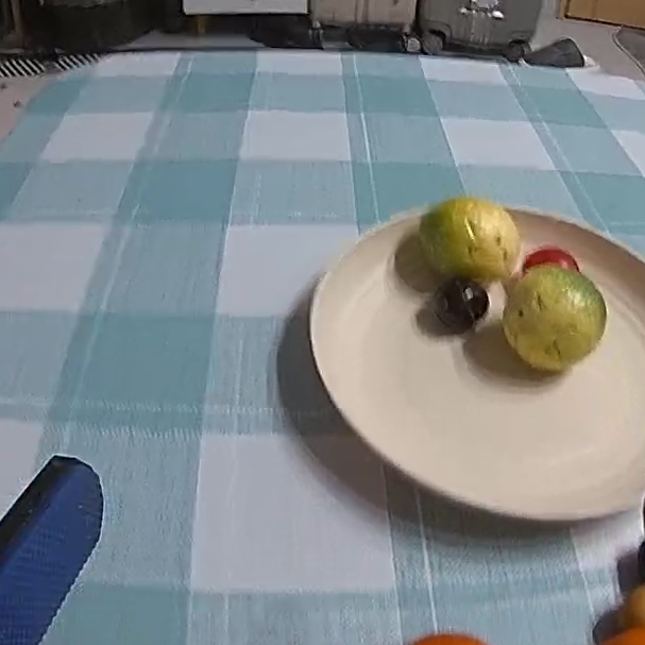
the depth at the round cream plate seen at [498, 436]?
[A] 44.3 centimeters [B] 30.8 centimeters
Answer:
B
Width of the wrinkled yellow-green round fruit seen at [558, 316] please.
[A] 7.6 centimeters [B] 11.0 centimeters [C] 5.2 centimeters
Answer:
C
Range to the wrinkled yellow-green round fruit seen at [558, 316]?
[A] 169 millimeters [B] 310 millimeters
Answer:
B
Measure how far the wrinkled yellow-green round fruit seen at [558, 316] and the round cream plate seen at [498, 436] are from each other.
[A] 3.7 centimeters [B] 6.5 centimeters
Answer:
B
